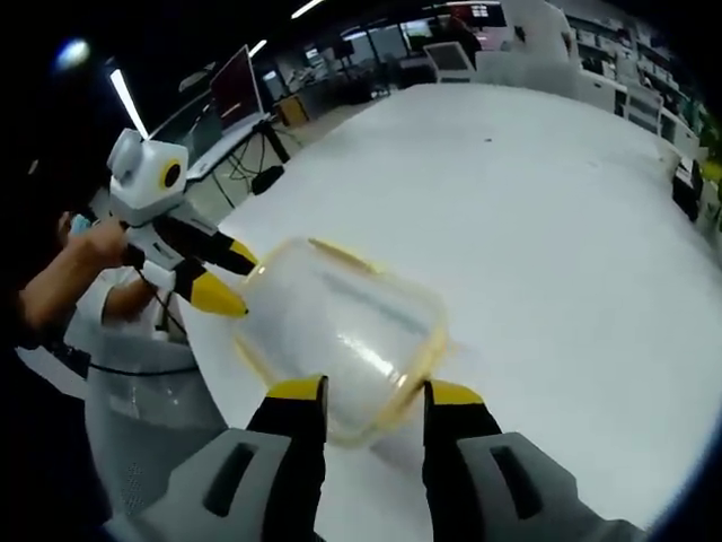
[INFO] farther of point 399,174 and point 315,81: point 315,81
[INFO] distant one of point 483,294, point 419,77: point 419,77
[INFO] dist point 466,298 to point 399,174: 24.0 cm
[INFO] point 530,373 depth estimate: 14.6 cm
